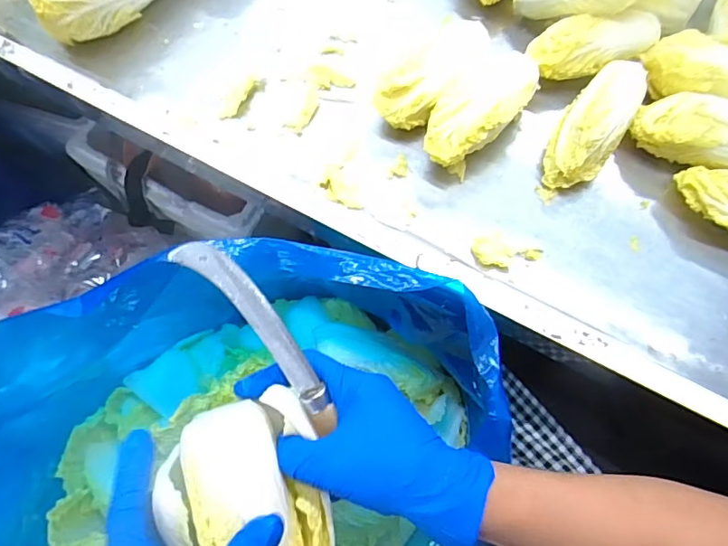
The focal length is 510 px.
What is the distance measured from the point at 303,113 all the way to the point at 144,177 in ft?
1.581

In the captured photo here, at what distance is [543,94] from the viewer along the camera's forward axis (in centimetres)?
44.6

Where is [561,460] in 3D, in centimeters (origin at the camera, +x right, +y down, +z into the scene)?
(16.2, 15.3, 40.5)

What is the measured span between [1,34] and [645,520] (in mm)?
631

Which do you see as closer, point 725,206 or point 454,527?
point 454,527

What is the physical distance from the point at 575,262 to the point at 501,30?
9.69 inches

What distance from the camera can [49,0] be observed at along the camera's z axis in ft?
1.458

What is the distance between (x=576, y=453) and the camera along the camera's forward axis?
1.330 ft

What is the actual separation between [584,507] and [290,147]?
342 millimetres

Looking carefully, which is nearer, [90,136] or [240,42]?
[240,42]

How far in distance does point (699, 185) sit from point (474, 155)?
17.4 centimetres

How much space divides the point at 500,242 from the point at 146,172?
2.127 feet

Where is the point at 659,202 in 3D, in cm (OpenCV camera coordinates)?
(24.9, -5.9, 41.3)

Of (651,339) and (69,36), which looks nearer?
(651,339)

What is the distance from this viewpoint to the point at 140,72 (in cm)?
47.9

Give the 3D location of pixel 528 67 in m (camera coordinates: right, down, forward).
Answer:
(0.137, -0.171, 0.414)

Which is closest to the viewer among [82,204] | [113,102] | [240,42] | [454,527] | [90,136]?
[454,527]

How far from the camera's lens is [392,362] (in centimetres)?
44.6

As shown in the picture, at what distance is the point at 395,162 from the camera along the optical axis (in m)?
0.429

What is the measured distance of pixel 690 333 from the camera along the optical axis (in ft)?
1.213

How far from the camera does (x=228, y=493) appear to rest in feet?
0.934

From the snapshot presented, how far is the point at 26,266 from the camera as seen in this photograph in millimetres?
786

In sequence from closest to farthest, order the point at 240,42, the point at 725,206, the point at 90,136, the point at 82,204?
the point at 725,206 → the point at 240,42 → the point at 90,136 → the point at 82,204
